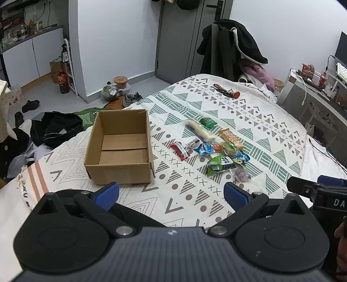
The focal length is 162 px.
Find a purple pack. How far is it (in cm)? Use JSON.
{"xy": [241, 174], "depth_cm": 40.8}
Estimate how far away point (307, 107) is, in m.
0.879
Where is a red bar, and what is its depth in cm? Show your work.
Pixel: (179, 150)
Edge pixels: (173, 142), (186, 158)
Size in the image = √((186 - 173)² + (158 - 142)²) = 21 px
True size ≈ 6.5 cm
Distance from the camera = focal length · true size / size in the image = 162 · 6.5 / 21 = 50.1 cm
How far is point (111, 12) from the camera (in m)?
0.972
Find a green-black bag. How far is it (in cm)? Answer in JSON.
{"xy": [220, 165], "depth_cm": 41.3}
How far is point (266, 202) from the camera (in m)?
0.077
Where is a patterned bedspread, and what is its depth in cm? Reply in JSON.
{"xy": [248, 117], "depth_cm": 67.0}
